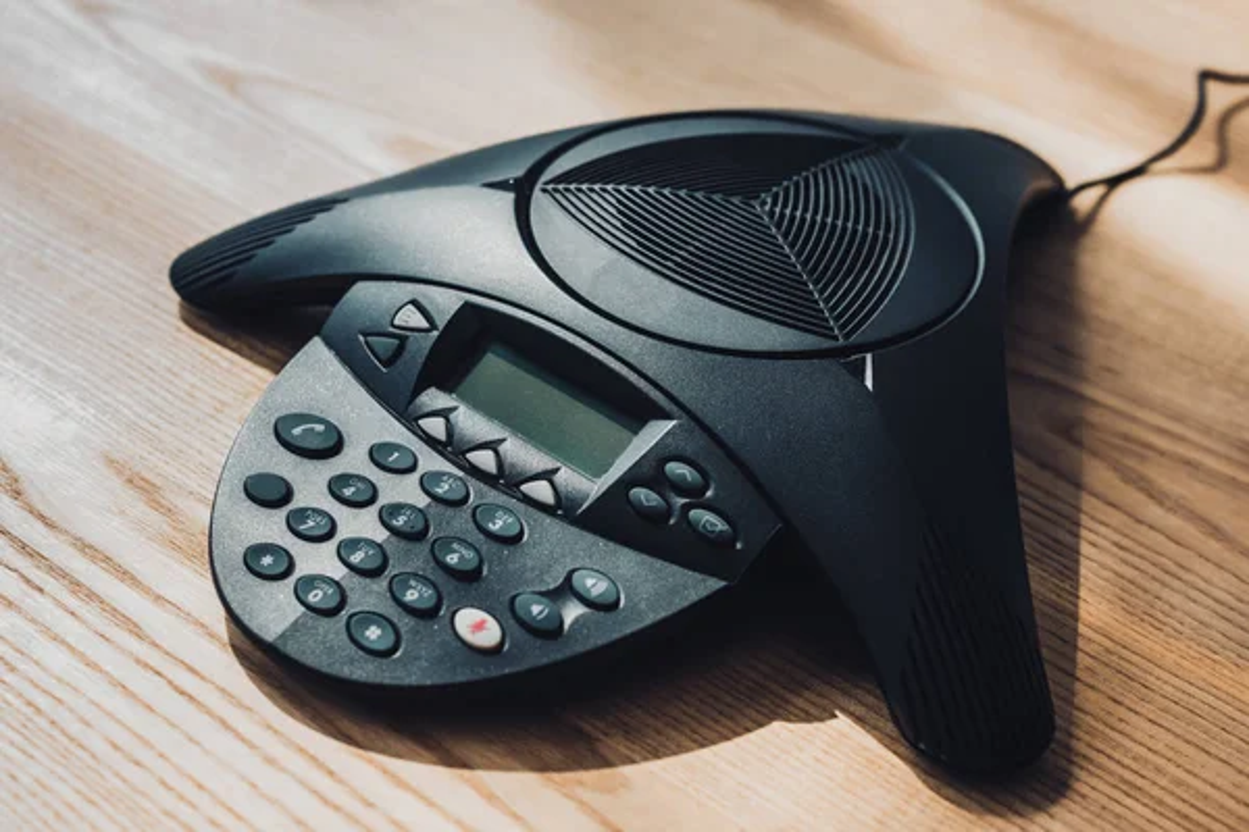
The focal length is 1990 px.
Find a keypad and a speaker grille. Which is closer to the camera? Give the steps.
Keypad: at (434, 546), depth ≈ 62.1 cm
Speaker grille: at (756, 221), depth ≈ 70.7 cm
Compare the depths: 62.1 < 70.7
Closer to the camera: keypad
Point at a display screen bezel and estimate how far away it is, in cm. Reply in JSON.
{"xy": [563, 387], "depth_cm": 66.4}
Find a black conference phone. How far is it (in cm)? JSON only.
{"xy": [646, 406], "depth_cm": 64.9}
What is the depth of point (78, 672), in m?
0.609
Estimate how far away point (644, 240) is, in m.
0.690
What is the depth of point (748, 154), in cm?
75.1
